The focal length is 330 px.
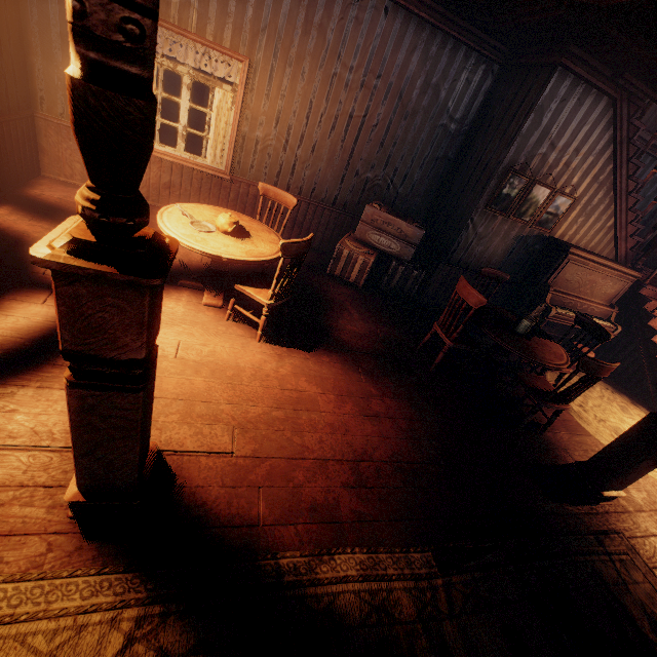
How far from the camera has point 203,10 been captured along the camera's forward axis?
4.31 m

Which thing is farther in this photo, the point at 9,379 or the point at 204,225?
the point at 204,225

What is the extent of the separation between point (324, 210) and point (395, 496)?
5.01 meters

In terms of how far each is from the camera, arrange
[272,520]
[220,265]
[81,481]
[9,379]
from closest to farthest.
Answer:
[81,481], [272,520], [9,379], [220,265]

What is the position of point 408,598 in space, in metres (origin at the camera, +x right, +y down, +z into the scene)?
(0.50, 1.72, 2.08)

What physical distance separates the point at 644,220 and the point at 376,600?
393 inches

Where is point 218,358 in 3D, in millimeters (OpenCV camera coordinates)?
(-1085, 298, 3230)

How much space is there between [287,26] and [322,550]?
6154 millimetres

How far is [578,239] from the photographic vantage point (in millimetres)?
6062

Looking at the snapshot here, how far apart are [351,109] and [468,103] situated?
2.02 meters

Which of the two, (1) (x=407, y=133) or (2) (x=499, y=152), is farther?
(1) (x=407, y=133)

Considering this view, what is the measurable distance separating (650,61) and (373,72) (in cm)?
337

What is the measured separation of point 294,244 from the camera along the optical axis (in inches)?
120

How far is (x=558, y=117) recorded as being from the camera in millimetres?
4699

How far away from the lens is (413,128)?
18.4ft

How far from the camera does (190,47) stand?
4.52 metres

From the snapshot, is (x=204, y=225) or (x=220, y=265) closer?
(x=204, y=225)

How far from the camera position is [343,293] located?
538 centimetres

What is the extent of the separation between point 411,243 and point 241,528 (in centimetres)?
480

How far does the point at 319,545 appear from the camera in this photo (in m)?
2.19

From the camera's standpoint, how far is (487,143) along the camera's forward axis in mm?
5324

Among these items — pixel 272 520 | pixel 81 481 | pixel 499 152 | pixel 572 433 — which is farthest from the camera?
pixel 499 152

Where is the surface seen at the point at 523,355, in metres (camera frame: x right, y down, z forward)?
(2.30, 0.32, 3.88)
